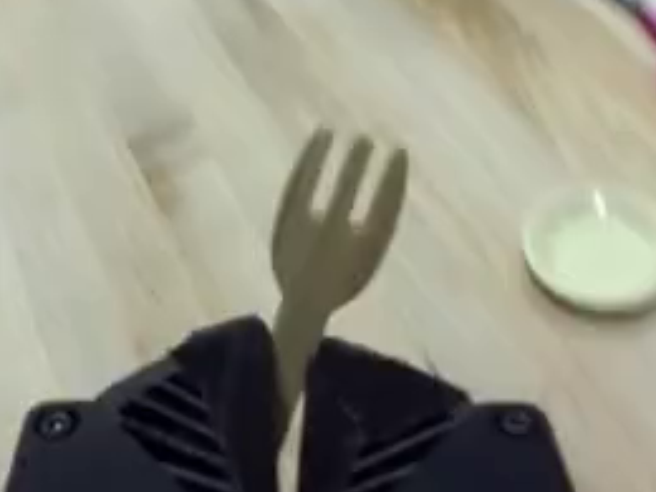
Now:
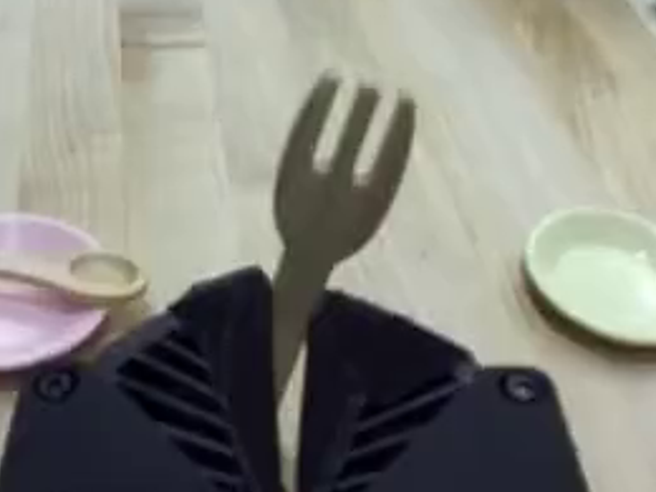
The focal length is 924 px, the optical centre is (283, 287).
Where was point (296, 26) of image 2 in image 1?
[270, 99]
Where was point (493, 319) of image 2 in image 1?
[519, 319]
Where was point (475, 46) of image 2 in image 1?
[419, 59]
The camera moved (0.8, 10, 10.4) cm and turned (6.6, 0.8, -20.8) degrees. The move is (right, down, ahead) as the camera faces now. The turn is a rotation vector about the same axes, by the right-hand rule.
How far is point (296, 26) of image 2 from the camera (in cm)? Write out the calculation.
Match in image 1: (270, 99)
Lens distortion: small
Without the rotation = (270, 99) rotated by (-6.6, -0.8, 20.8) degrees = (305, 211)
Parallax in y = 211 - 26 = 185 px
Pixels from centre = 211 - 287 = -76 px
Depth = (focal length * move down - pixels from centre * move ahead) / parallax = (924 * 10 - (-76) * 10.4) / 185 = (9240 - (-790.4)) / 185 = 10030.4 / 185 = 54.2 cm
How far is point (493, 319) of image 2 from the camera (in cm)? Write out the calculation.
Match in image 1: (519, 319)
Lens distortion: small
Without the rotation = (519, 319) rotated by (-6.6, -0.8, 20.8) degrees = (463, 505)
Parallax in y = 505 - 319 = 186 px
Pixels from centre = 505 - 287 = 218 px
Depth = (focal length * move down - pixels from centre * move ahead) / parallax = (924 * 10 - 218 * 10.4) / 186 = (9240 - 2267.2) / 186 = 6972.8 / 186 = 37.5 cm
